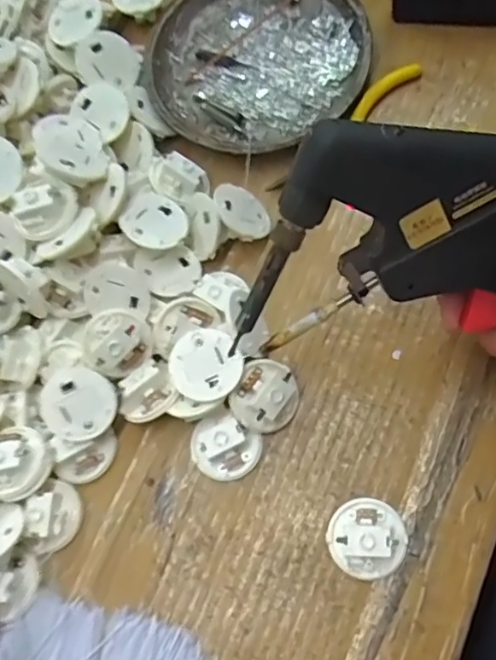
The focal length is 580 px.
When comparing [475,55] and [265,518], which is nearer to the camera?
[265,518]

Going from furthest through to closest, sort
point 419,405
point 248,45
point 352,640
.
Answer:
1. point 248,45
2. point 419,405
3. point 352,640

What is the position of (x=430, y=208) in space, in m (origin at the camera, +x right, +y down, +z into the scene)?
(0.069, -0.046, 0.220)

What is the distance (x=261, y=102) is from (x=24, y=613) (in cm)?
33.4

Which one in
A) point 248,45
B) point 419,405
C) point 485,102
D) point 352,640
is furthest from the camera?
point 248,45

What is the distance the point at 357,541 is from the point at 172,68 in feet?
1.06

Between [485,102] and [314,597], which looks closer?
[314,597]

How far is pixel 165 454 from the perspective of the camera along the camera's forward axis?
324 mm

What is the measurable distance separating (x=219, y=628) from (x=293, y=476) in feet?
0.28

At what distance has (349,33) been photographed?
380 millimetres

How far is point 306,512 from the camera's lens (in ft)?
0.98

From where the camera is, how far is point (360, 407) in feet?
1.03

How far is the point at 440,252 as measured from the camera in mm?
231

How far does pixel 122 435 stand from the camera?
33.0 centimetres

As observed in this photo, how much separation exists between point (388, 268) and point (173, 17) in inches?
10.58

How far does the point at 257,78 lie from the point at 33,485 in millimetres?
289

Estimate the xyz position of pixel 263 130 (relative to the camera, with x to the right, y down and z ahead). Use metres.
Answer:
(0.010, -0.128, 0.380)

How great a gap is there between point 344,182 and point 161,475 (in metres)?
0.19

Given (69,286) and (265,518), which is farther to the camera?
(69,286)

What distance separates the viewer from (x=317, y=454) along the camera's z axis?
0.31m

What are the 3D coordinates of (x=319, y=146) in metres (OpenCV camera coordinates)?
(0.026, -0.066, 0.213)

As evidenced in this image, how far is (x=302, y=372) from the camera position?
32.7cm

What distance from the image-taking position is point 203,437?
309 mm
